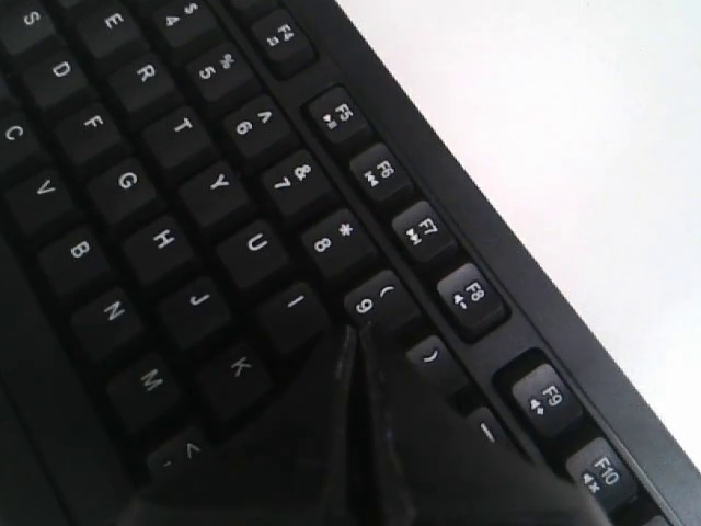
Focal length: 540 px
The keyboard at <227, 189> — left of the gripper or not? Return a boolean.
true

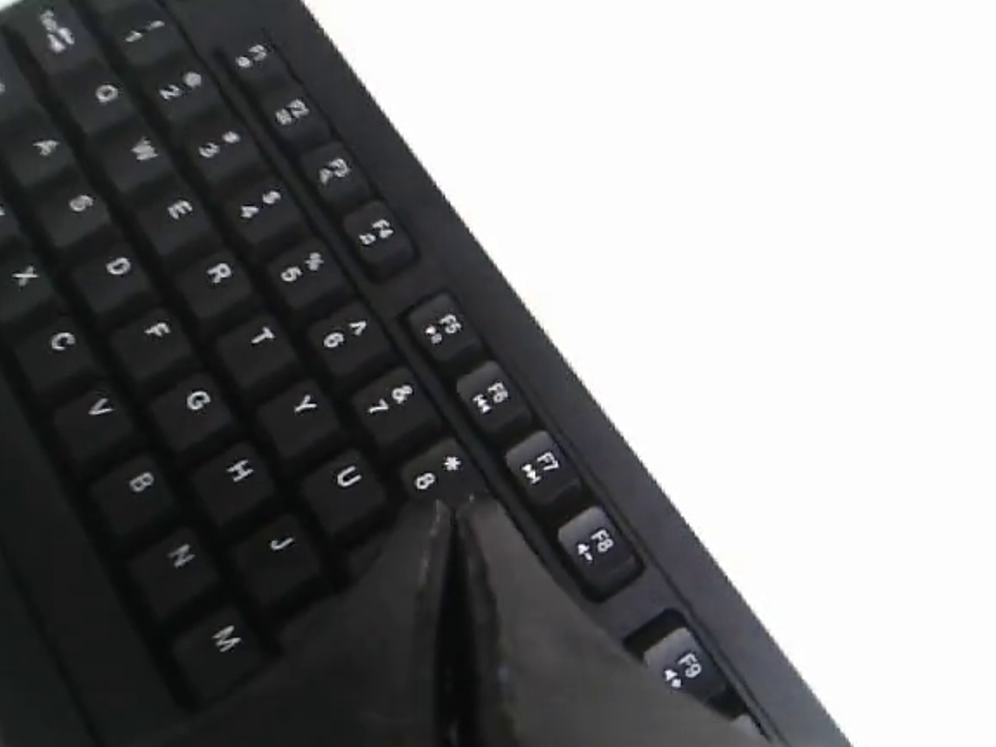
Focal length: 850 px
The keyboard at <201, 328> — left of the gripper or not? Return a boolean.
true

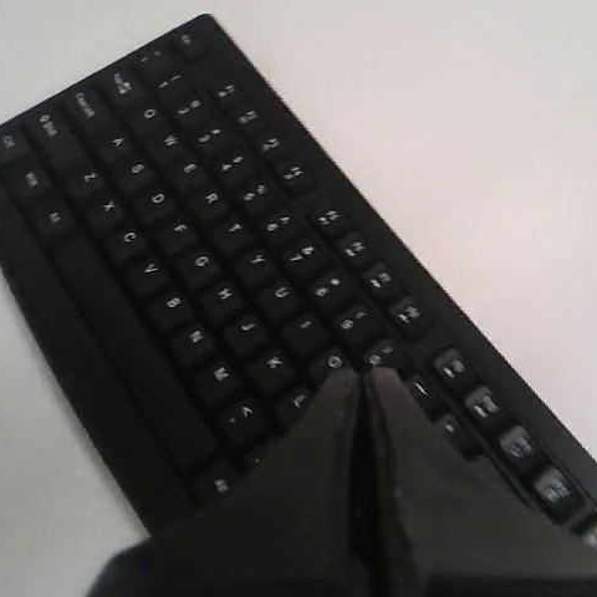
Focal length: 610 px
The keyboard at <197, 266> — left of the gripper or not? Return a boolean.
true

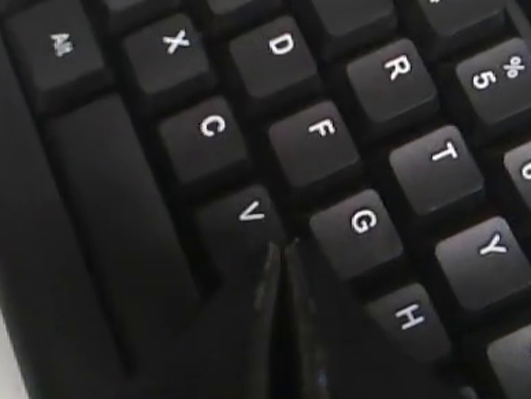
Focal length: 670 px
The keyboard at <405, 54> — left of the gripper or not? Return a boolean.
false

